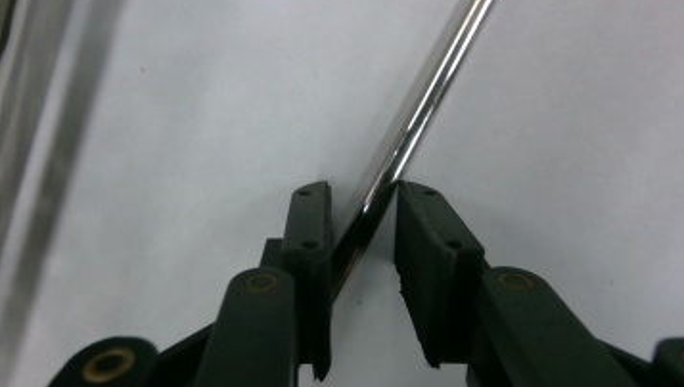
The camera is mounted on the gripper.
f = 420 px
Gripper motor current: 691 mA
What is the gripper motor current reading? 691 mA
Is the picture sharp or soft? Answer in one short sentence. The picture is a little soft and grainy.
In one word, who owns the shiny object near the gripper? Unknown
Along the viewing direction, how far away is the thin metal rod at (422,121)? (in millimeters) The picture puts the thin metal rod at (422,121) at a depth of 107 mm.
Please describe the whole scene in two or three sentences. Two black gripper fingers reach in from the bottom of the view, with a thin, shiny metal rod running between them and up to the top edge. The rod lies over a plain, pale surface. A blurry grey edge or band runs down the left side.
